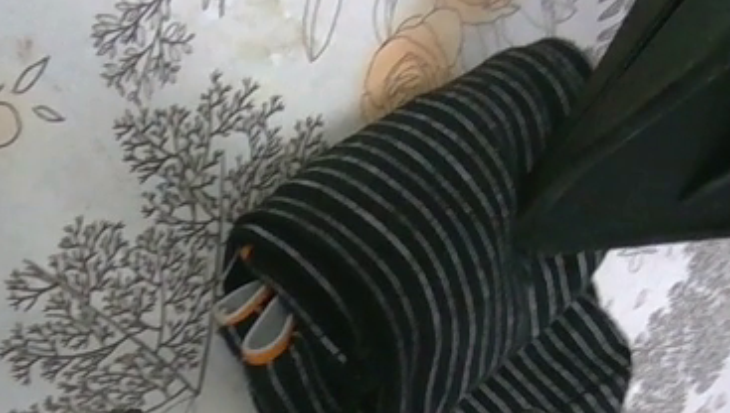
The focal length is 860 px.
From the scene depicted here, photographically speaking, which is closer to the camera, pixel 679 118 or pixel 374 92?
pixel 679 118

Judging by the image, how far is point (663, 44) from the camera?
0.14 meters

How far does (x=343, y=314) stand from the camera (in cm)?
16.1

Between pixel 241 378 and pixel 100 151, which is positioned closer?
pixel 100 151

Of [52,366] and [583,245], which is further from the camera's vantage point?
[583,245]

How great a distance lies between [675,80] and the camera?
0.439 ft

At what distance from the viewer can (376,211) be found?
0.535ft

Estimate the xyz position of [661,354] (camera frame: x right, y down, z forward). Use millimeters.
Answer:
(103, 52, 302)

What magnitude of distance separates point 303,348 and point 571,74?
3.26 inches

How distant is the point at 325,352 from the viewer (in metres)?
0.17

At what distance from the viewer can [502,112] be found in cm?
18.0

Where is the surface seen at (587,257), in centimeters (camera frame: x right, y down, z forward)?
(5.0, 1.2, 19.8)

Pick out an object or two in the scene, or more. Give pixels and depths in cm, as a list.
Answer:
- shorts [408,344]: 16.2 cm

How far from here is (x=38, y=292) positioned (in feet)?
0.48

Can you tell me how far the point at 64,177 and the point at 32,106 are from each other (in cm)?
1.3

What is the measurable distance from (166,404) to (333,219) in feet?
0.17

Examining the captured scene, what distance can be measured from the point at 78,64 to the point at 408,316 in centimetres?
7.3

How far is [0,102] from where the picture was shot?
13.5 centimetres
